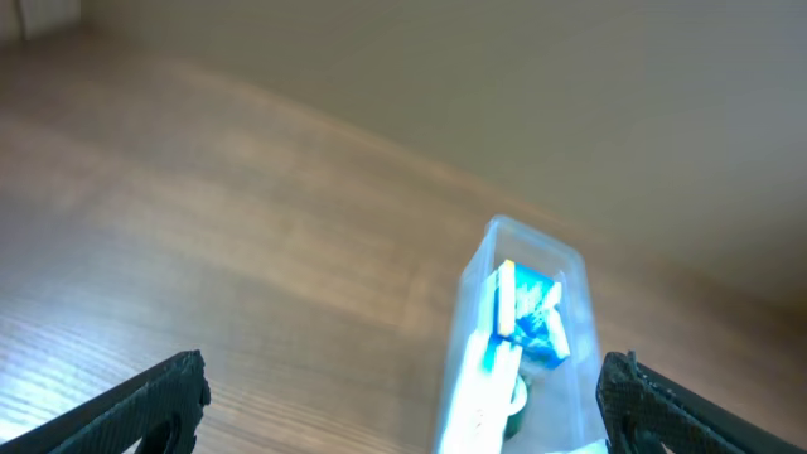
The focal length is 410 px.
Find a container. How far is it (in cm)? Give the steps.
Pixel: (561, 421)
Opposite edges: (450, 334), (595, 334)
Apparent span = 595 - 450 = 145 px
Actual span: about 16.1 cm
Distance from the camera = focal length * actual span / apparent span = 410 * 16.1 / 145 = 45.5 cm
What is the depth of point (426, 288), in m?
0.526
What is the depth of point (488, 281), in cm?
45.3
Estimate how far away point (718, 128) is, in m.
0.632
